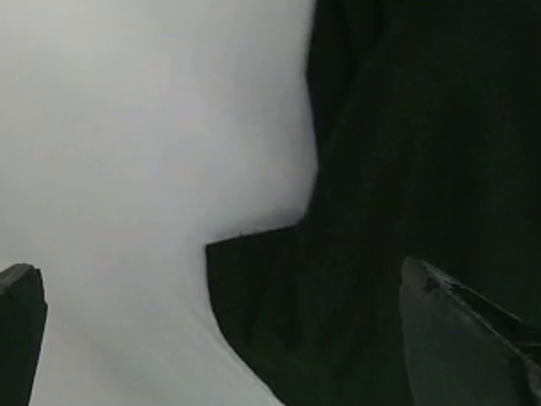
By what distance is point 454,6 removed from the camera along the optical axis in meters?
0.202

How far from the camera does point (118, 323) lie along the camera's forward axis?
262 mm

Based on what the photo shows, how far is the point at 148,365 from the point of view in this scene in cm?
26.3

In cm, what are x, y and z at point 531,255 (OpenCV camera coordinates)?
(7.4, 1.5, 20.5)

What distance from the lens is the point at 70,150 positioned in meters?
0.258

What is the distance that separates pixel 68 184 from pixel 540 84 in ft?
0.543

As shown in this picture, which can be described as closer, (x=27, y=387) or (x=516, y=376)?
(x=516, y=376)

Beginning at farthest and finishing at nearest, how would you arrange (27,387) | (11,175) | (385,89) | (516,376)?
(11,175)
(385,89)
(27,387)
(516,376)

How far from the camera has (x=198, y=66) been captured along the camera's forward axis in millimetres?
250

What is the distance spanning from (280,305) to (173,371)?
52 millimetres

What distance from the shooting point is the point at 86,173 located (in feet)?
0.848

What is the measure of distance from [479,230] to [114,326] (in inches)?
5.41

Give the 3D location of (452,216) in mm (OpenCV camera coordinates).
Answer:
(54, 4, 214)

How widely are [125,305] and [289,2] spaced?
0.415 ft

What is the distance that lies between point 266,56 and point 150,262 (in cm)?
8.7

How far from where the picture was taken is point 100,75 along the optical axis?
25.4cm

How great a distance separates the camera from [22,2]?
0.838 ft

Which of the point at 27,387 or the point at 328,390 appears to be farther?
the point at 328,390

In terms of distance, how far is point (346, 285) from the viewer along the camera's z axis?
229 mm

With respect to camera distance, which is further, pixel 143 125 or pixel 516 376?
pixel 143 125

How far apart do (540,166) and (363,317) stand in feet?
0.238

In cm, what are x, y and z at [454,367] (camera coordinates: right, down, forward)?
(3.0, 2.7, 11.6)

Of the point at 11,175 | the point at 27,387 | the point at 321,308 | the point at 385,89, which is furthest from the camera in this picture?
the point at 11,175
